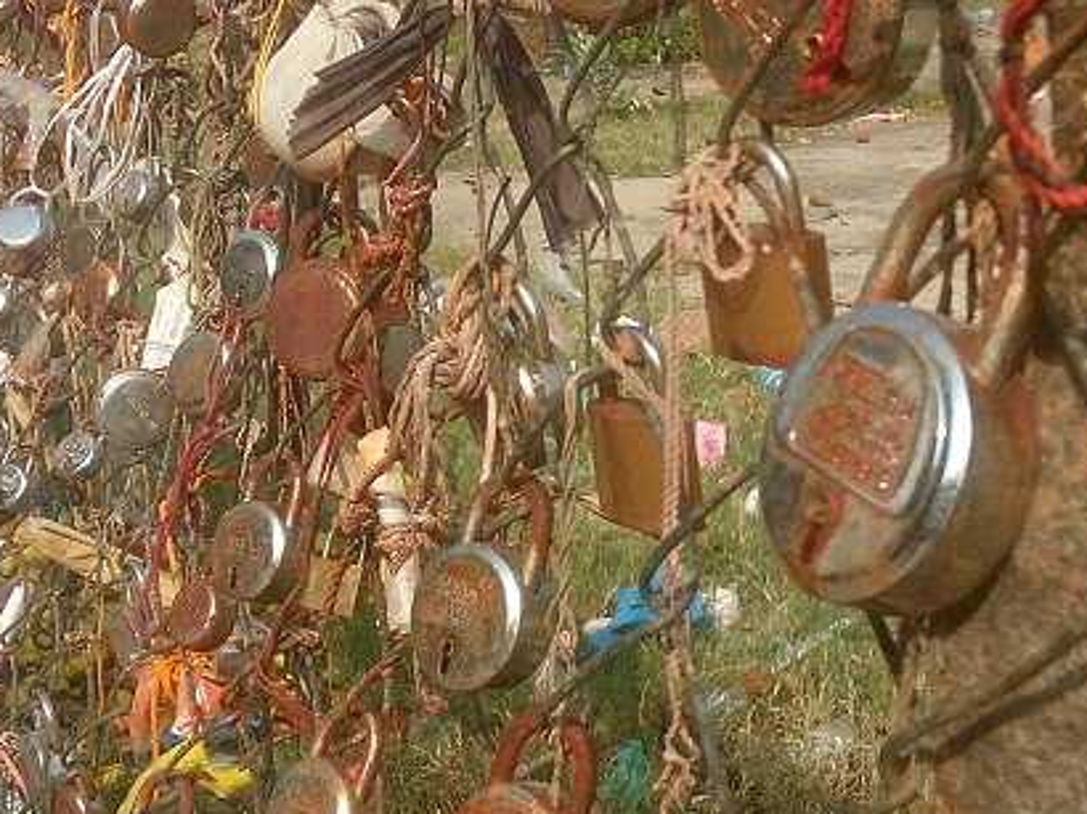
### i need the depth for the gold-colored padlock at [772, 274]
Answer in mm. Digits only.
651

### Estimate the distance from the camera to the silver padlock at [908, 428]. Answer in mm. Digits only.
516

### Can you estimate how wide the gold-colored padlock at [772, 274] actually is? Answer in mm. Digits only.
33

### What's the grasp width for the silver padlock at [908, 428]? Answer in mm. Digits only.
56

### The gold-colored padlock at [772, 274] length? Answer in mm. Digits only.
57

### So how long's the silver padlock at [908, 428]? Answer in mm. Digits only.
97

